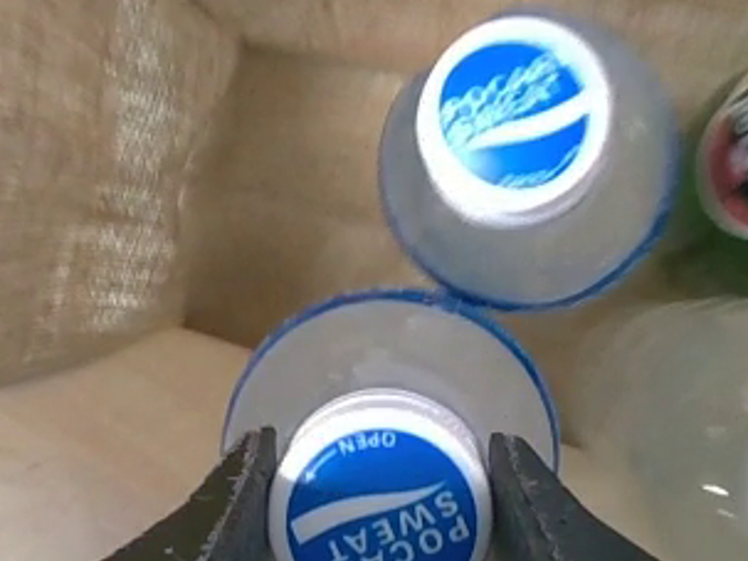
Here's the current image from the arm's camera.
Would you mind estimating how wide the blue cap at (517,97) is? Measure in inches.
1.2
